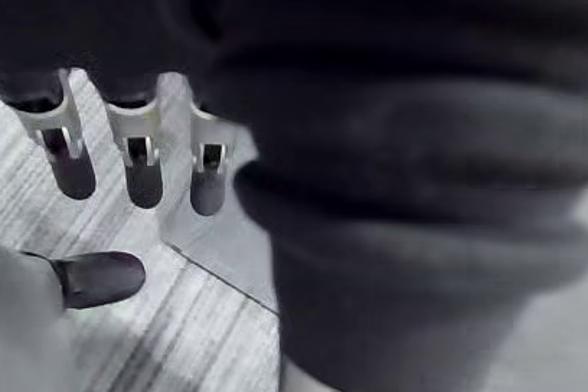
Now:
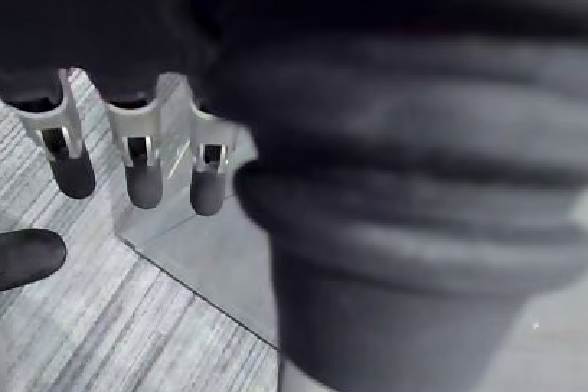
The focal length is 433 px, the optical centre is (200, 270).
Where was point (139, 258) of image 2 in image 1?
[186, 262]
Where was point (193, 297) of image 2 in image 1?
[246, 301]
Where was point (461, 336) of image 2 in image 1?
on the gripper
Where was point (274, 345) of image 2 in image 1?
hidden
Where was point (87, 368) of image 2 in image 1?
[139, 378]
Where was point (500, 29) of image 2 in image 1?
on the gripper
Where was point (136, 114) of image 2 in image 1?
on the gripper
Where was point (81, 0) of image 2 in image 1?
on the gripper
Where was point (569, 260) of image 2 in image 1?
on the gripper
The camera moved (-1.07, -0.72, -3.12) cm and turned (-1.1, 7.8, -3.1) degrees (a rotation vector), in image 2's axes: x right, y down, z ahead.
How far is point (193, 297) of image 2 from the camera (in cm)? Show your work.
Match in image 1: (246, 301)
Lens distortion: small
Corrected for the turn = (246, 301) rotated by (1.1, -7.8, 3.1) degrees = (185, 293)
Parallax in x = 185 - 193 = -8 px, too small to triangulate
Depth ≈ 65.2 cm
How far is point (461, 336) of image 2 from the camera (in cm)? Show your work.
Match in image 1: it moves with the camera, so can't triangulate
Depth ≈ 5.8 cm
